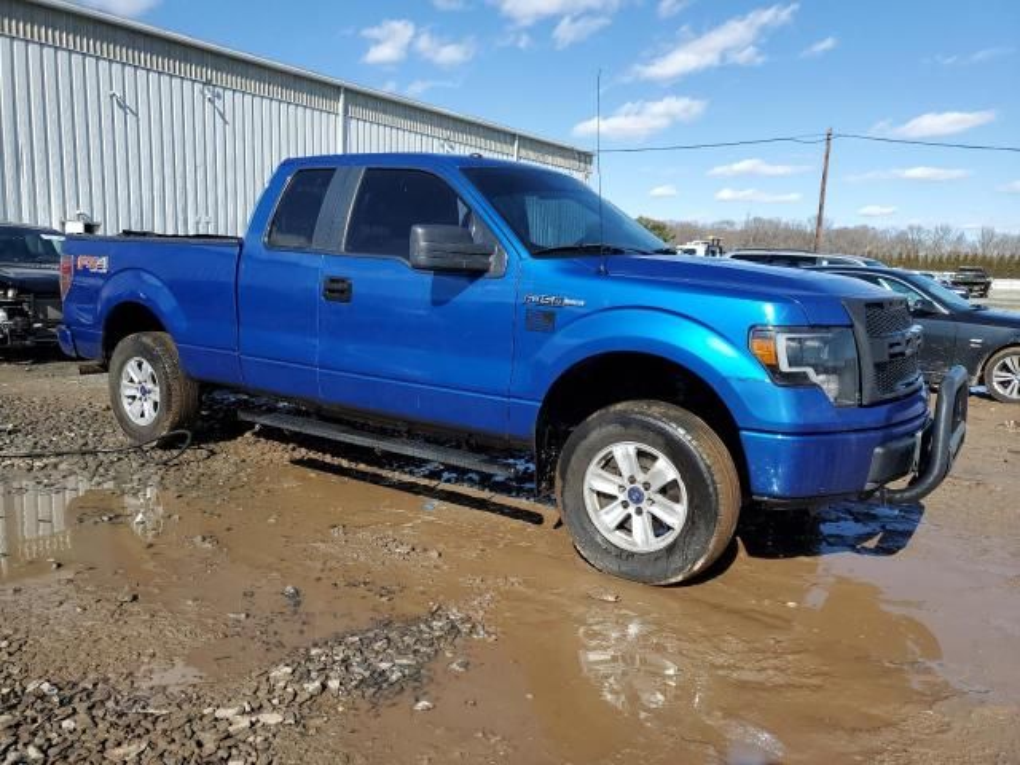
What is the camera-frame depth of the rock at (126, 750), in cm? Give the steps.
Edges: (105, 757), (148, 743)
Physical span parallel to the image plane ≈ 13.3 cm
Apparent span = √((148 − 105)² + (757 − 743)²) = 45 px
Focal length ≈ 830 px
Depth = focal length × physical span ÷ apparent span = 830 × 13.3 ÷ 45 = 245.3 cm
